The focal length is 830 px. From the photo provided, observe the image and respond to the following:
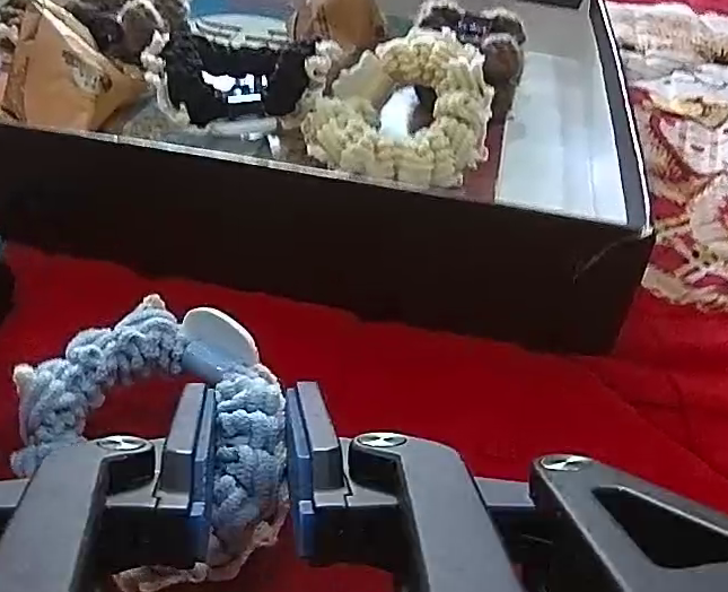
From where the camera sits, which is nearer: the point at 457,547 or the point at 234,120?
the point at 457,547

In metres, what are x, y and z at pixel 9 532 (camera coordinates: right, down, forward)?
(-0.032, 0.023, 0.071)

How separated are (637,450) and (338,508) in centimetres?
13.0

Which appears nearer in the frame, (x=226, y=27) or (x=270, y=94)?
(x=270, y=94)

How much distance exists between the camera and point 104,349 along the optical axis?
155mm

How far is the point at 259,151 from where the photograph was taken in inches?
11.35

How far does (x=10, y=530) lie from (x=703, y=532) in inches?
2.65

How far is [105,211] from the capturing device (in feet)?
0.76

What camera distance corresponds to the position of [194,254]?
0.766 feet

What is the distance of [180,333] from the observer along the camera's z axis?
0.533 feet

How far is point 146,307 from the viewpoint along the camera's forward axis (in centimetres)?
16.5

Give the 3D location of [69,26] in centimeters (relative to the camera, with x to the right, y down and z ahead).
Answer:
(-10.6, -9.7, 28.1)

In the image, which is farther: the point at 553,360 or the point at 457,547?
the point at 553,360

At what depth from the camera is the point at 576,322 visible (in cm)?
22.2

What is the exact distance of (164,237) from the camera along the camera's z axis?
0.763ft

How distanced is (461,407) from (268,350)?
0.172 feet

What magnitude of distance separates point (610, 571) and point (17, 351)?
6.98 inches

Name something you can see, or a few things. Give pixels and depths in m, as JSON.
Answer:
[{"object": "box", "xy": [146, 235], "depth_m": 0.233}, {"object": "light blue crochet scrunchie", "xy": [123, 365], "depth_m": 0.157}]
